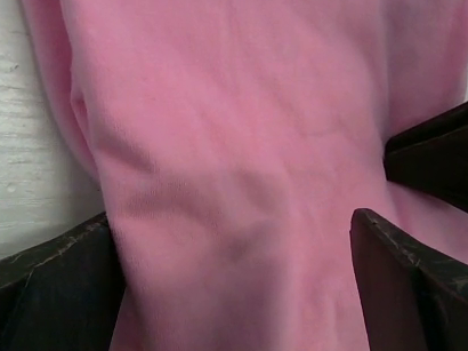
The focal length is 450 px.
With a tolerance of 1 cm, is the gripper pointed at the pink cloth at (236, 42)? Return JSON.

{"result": false}

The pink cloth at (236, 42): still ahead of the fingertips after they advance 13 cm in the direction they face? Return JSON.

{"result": false}

